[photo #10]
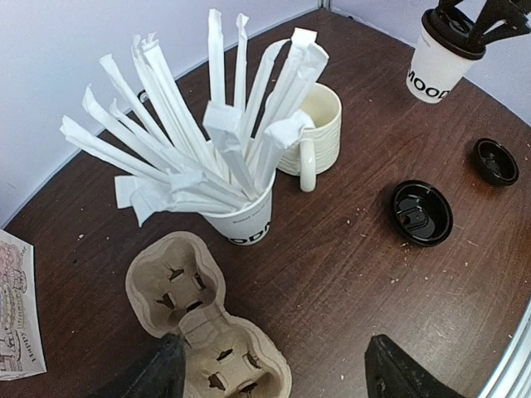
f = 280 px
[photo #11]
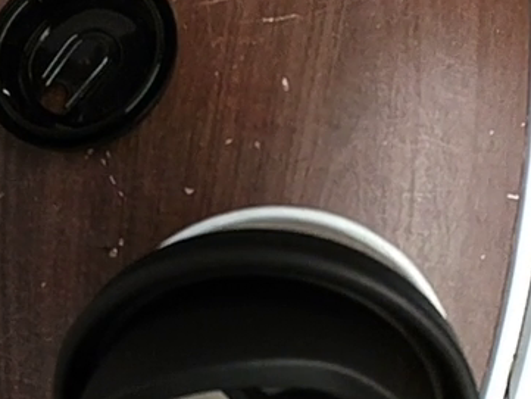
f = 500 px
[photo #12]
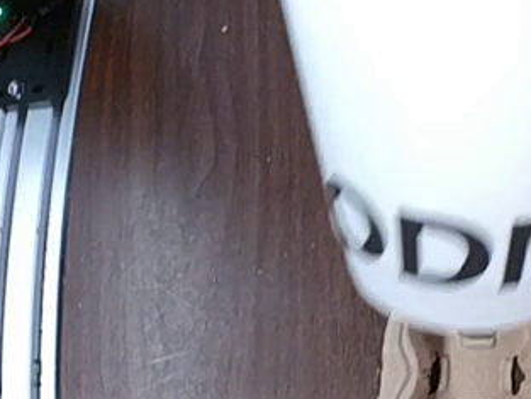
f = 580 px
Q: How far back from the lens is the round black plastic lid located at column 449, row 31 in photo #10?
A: Its depth is about 8.9 inches.
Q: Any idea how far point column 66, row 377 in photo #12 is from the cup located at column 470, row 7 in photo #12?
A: approx 12.6 inches
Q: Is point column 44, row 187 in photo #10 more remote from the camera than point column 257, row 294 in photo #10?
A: yes
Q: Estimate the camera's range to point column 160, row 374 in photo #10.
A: The camera is 2.9 inches from point column 160, row 374 in photo #10.
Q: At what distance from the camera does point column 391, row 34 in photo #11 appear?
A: 8.7 inches from the camera.
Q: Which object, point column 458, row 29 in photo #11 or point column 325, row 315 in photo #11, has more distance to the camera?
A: Point column 458, row 29 in photo #11 is further away.
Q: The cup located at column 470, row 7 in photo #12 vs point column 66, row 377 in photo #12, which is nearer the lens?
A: It's the cup located at column 470, row 7 in photo #12.
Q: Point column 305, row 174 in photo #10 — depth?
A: Around 11.8 inches.
